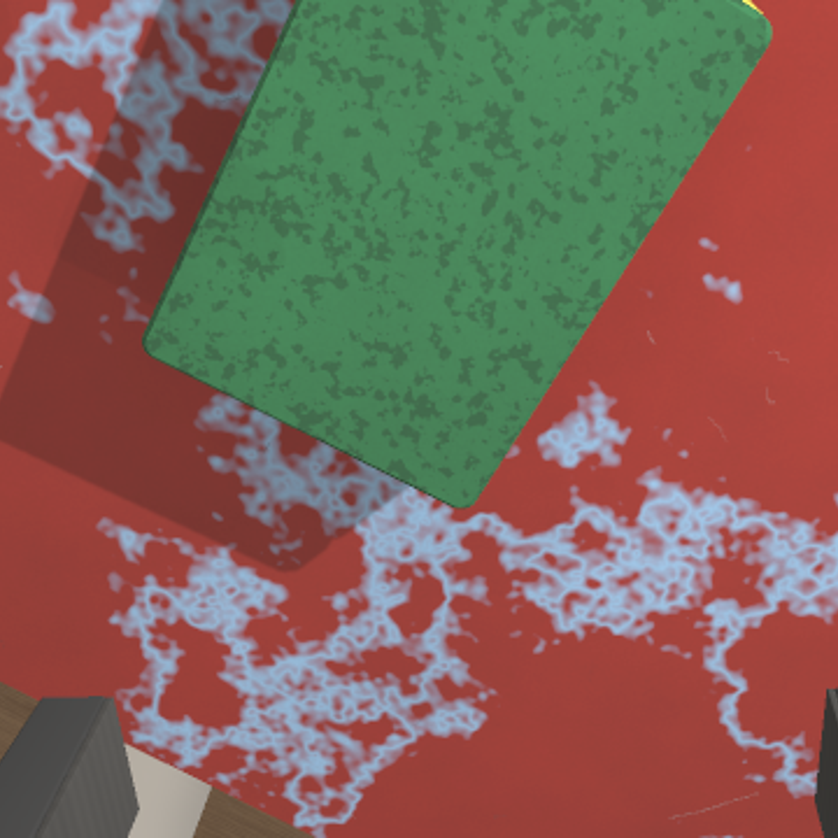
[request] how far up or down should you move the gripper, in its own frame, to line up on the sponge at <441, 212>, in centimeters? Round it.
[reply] up by 3cm
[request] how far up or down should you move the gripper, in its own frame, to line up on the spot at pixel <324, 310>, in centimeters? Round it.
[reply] up by 1cm
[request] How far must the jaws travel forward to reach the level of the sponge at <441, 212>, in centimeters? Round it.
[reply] 10cm
